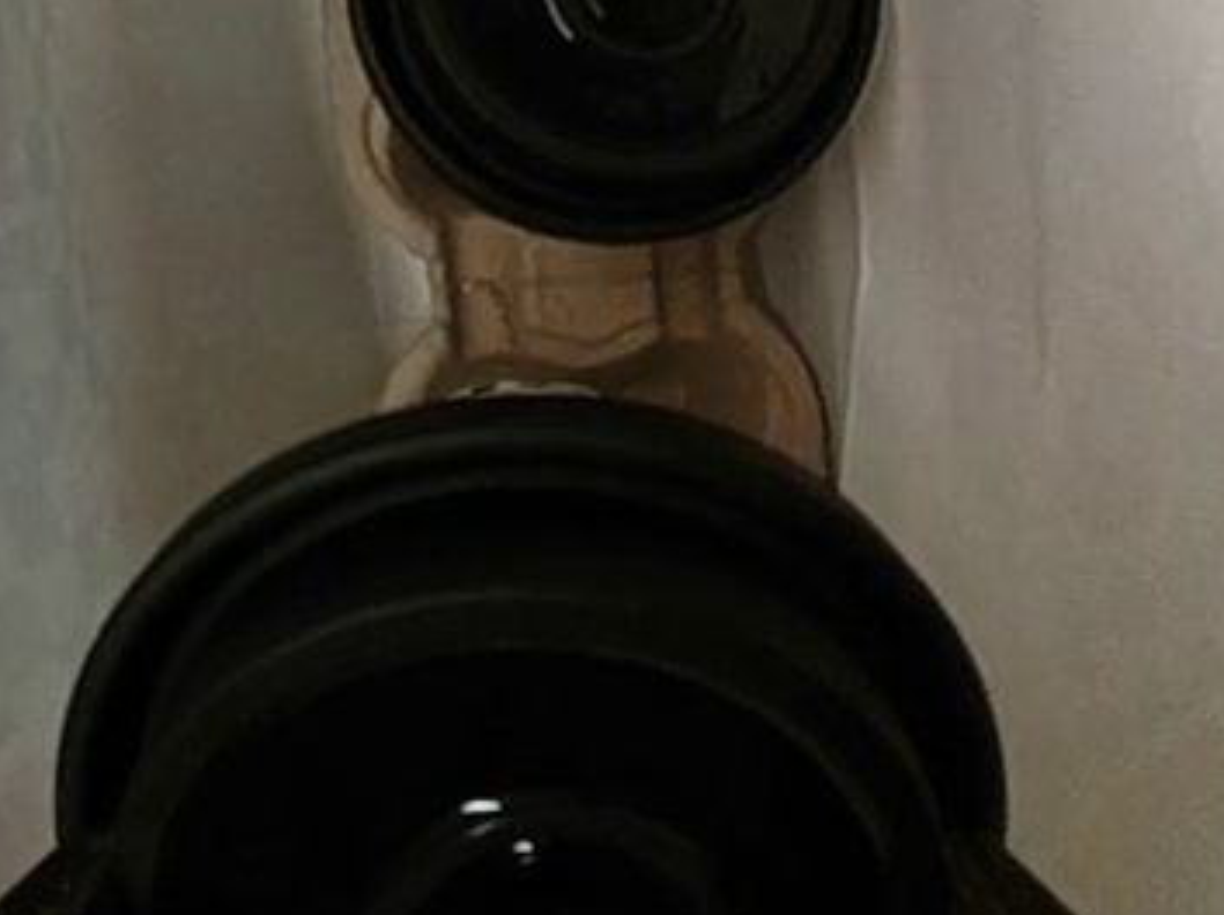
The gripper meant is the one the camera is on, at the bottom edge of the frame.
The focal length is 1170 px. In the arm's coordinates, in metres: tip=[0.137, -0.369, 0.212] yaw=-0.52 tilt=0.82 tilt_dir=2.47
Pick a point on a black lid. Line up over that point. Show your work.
Black lid: pixel (535, 753)
Going straight down, the gripper lands at: (528, 908)
Error right in the picture ≈ 0.006 m
Error up in the picture ≈ 0.025 m
Picture right, in the arm's axes = (cos(yaw), sin(yaw)) = (cos(-0.52), sin(-0.52)) = (0.868, -0.497)
Picture up, in the arm's axes = (-sin(yaw), cos(yaw)) = (0.497, 0.868)
Move = error right * picture right + error up * picture up = 0.006 * (0.868, -0.497) + 0.025 * (0.497, 0.868) = (0.018, 0.019) m
Goal = tip + move = (0.137, -0.369) + (0.018, 0.019) = (0.155, -0.350) m
Distance to move = sqrt(0.018^2 + 0.019^2) = 0.026 m
Already lined up (within 0.02 m)? 0.026 >= 0.02, so no
